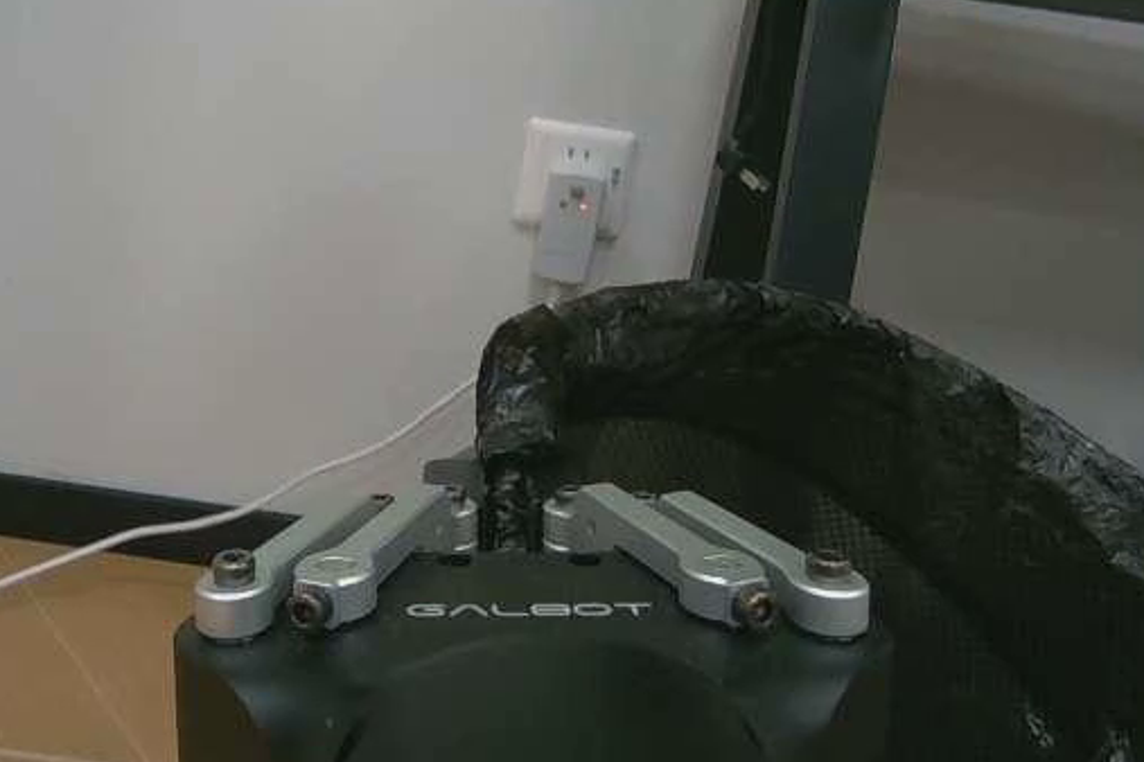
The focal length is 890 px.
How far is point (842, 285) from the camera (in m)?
0.444
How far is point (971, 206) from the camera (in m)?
0.707
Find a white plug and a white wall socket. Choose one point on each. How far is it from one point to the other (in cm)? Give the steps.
White plug: pixel (574, 197), depth: about 67.7 cm
White wall socket: pixel (578, 147), depth: about 69.8 cm
Gap across the image: about 4.1 cm
Depth gap = 69.8 - 67.7 = 2.1 cm
Total distance = sqrt(gap across the image^2 + depth gap^2) = sqrt(4.1^2 + 2.1^2) = 4.6 cm
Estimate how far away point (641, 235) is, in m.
0.722
